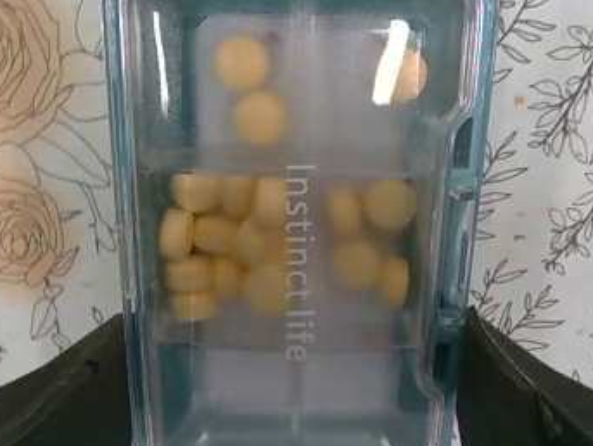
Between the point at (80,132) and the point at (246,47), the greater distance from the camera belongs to the point at (80,132).
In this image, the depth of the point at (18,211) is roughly 161 mm.
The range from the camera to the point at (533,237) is 149 mm.
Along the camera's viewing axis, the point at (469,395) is 127 mm out.
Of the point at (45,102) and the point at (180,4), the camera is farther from the point at (45,102).
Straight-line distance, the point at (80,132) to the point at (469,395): 101 mm.
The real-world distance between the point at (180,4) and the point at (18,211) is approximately 69 mm.
